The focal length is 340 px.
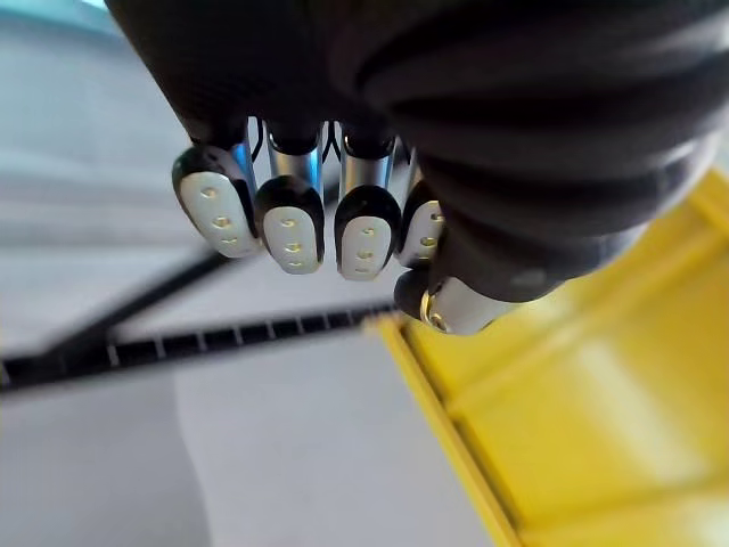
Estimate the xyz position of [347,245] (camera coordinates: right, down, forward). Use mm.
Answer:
(-9, -13, 119)

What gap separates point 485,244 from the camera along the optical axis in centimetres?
7.6

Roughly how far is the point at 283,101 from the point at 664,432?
0.269m

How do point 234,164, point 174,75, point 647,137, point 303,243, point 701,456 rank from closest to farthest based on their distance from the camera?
point 647,137, point 174,75, point 234,164, point 303,243, point 701,456

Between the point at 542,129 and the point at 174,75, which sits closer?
the point at 542,129

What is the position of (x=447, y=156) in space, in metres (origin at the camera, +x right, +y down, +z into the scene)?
(0.013, -0.023, 0.062)

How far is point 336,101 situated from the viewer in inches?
2.98

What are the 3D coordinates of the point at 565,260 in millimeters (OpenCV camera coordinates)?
(39, -5, 70)

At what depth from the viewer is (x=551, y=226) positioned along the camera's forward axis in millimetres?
61

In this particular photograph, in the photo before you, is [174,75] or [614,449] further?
[614,449]

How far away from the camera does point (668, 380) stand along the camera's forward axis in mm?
207

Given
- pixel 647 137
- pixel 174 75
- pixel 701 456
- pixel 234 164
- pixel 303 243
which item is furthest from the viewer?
pixel 701 456

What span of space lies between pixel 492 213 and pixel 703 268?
21.2 cm

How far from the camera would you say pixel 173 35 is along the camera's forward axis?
0.062 meters

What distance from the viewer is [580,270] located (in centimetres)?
7.1

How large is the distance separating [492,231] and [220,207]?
0.264ft

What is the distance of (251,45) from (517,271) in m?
0.070

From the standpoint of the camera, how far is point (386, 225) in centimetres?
10.9

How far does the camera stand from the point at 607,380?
8.75 inches

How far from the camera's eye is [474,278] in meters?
0.091

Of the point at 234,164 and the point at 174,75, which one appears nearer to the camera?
the point at 174,75

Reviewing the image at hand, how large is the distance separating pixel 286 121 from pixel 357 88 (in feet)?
0.096

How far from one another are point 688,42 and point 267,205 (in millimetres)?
98
